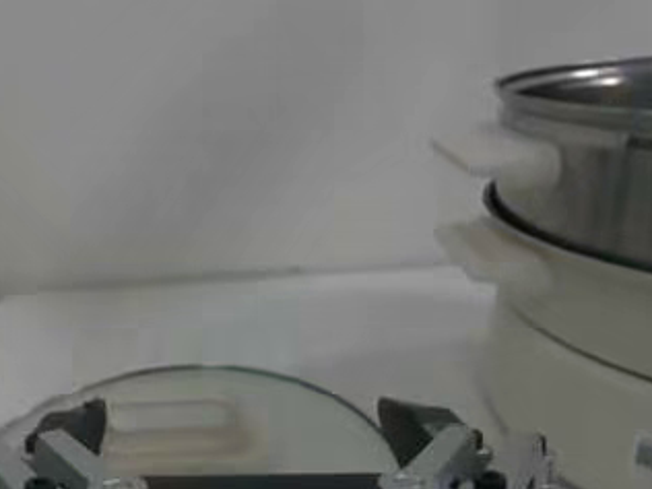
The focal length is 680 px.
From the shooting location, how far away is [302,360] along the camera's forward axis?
56.1 centimetres

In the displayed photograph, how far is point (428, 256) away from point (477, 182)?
0.093 m

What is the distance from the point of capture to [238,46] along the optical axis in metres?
0.648

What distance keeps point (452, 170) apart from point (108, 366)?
1.314 feet

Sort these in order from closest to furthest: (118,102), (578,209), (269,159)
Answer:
(578,209), (118,102), (269,159)

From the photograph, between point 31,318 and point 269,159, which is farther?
point 269,159

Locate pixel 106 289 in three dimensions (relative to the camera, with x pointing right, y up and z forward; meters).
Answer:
(-0.234, -0.048, 0.695)

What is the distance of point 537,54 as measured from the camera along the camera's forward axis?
2.314ft

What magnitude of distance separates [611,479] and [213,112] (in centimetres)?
46.2

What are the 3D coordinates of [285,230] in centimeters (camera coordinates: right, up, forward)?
(-4.5, 1.5, 72.1)

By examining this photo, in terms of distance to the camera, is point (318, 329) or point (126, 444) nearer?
point (126, 444)

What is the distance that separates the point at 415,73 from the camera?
0.689m

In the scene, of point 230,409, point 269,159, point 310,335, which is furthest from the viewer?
point 269,159

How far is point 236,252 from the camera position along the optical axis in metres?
0.721

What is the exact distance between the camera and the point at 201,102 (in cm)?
66.0

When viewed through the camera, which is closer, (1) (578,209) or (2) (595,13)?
(1) (578,209)

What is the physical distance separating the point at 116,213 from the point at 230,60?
194mm

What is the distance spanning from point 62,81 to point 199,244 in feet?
0.706

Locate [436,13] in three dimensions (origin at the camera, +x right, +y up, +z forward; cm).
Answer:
(10.1, 21.9, 67.3)

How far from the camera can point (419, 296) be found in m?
0.680

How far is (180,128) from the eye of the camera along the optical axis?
66.5cm

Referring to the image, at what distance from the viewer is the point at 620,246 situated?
1.134 ft
